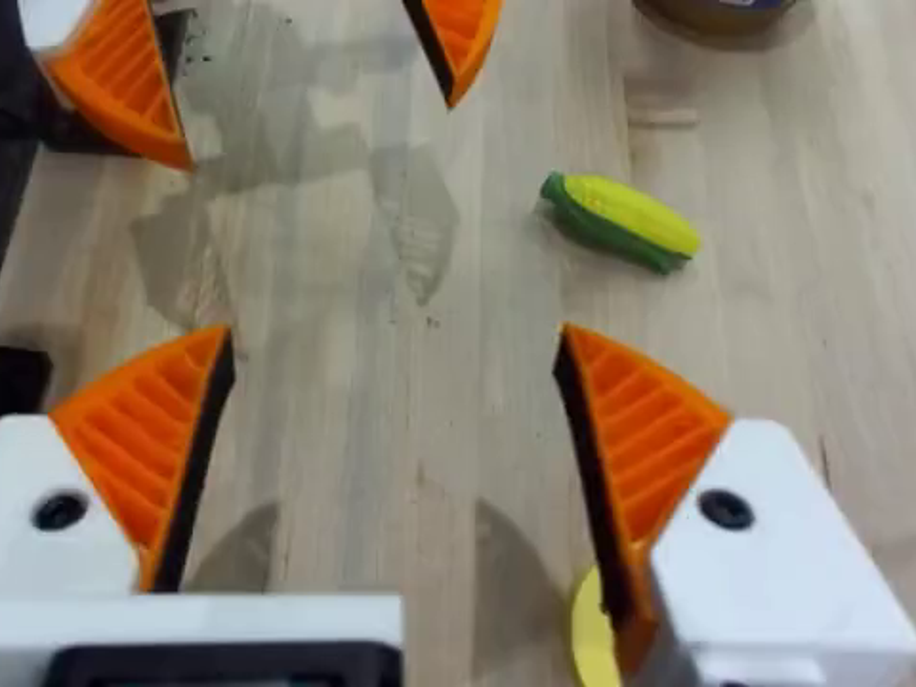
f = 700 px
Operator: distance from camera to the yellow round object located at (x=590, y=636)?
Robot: The yellow round object located at (x=590, y=636) sits about 315 mm away.
